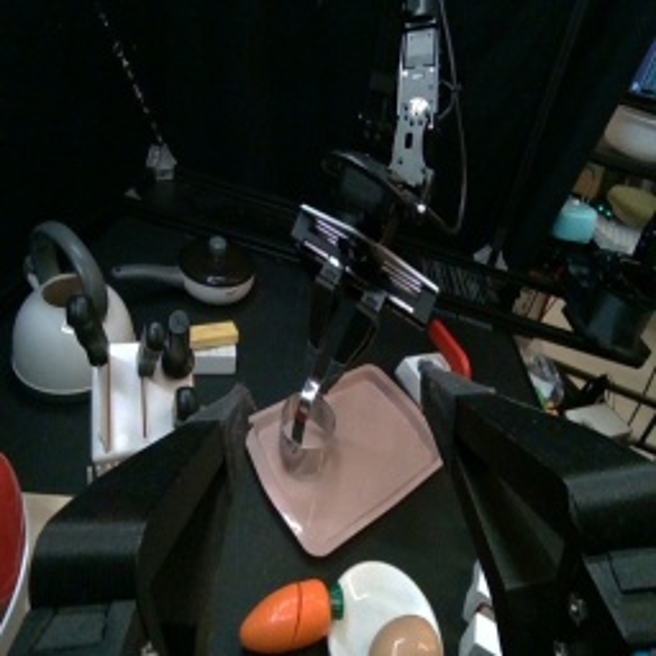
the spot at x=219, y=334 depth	56.1 centimetres
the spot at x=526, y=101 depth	86.1 centimetres
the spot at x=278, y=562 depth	40.4 centimetres
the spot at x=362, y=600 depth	37.1 centimetres
